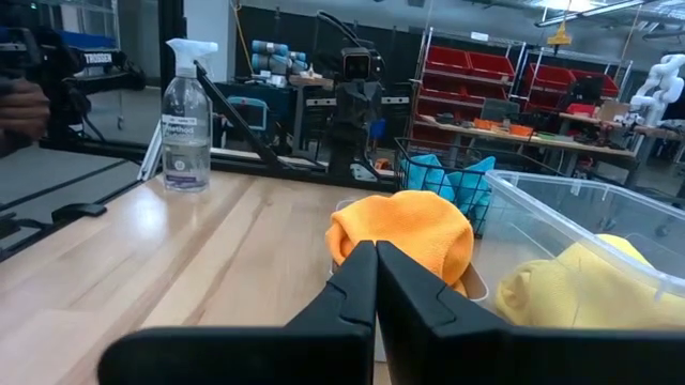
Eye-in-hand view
distance camera to the spot at (293, 92) (millimeters): 2731
additional distance the spot at (471, 93) beyond the spot at (249, 277) (millimeters): 3724
estimated depth of the spray bottle (millimeters): 570
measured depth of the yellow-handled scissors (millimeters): not visible
